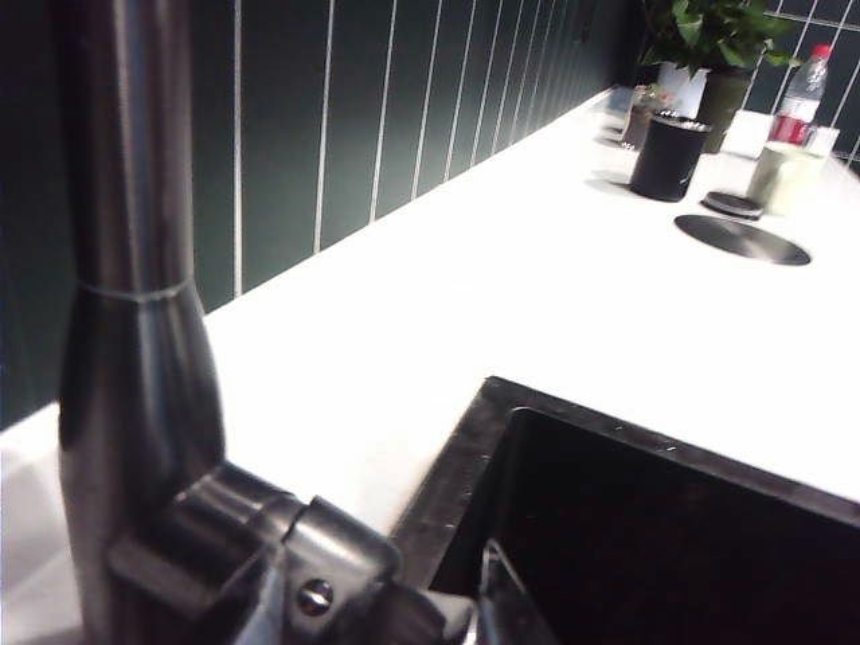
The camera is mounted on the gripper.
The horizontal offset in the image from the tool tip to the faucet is 61 mm to the left.
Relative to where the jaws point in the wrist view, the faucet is 9 mm up.
